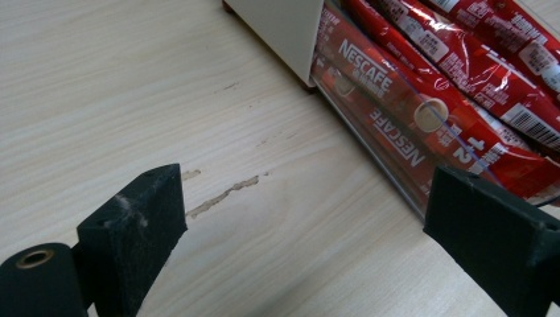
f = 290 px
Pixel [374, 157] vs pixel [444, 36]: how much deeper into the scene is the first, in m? 0.031 m
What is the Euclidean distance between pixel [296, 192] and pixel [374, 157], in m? 0.054 m
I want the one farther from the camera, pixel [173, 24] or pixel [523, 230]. pixel [173, 24]
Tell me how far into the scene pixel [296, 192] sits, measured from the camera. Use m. 0.180 m
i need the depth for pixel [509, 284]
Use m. 0.068 m
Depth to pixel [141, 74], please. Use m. 0.225 m
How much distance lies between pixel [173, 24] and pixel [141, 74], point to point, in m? 0.068 m
